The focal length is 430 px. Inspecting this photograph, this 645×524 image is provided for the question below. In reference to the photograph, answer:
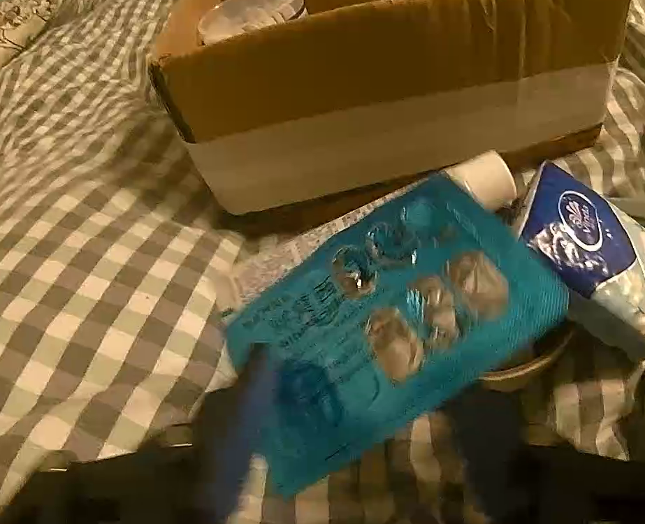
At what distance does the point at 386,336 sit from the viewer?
0.111m

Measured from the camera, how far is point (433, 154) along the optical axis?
0.189 m

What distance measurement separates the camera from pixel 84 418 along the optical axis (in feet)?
0.325

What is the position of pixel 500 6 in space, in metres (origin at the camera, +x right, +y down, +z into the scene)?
(0.066, -0.097, 0.132)

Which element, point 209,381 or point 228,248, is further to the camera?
point 228,248

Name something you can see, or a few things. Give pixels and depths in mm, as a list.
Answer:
- teal blister card (397, 318): 112 mm

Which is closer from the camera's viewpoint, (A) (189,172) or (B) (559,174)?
(B) (559,174)

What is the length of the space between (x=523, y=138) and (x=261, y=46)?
131 millimetres

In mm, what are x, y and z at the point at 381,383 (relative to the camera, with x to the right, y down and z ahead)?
(15, 31, 107)

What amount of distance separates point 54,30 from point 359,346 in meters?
0.525

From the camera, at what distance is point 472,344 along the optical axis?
0.332 ft

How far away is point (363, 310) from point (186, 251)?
0.089 metres

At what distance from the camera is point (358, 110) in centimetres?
16.5

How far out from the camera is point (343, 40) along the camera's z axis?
0.460 feet

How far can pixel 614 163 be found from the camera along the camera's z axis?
0.627 feet

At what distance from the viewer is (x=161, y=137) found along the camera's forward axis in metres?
0.235

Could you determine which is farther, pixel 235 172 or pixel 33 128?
pixel 33 128

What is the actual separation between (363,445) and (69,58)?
418 millimetres
